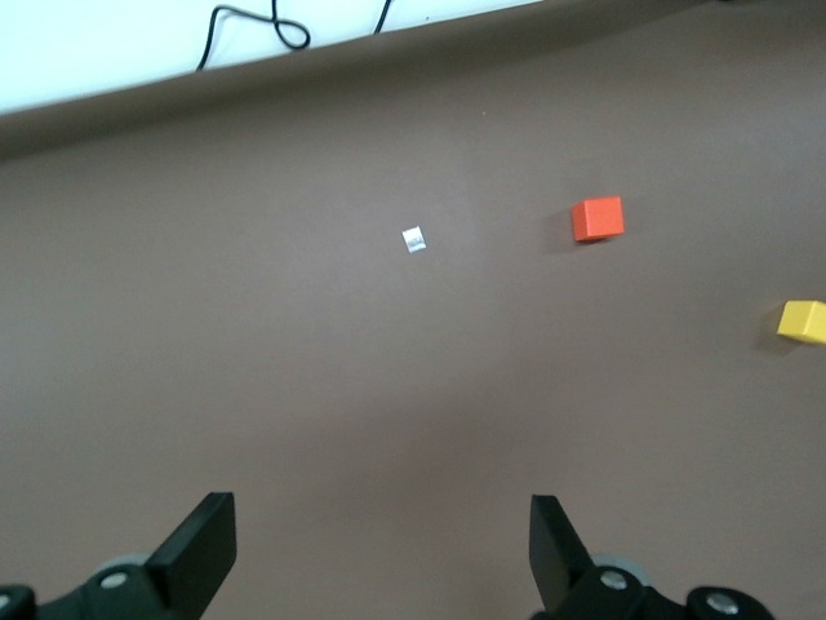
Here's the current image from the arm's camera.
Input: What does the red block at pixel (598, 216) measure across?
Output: 6.1 centimeters
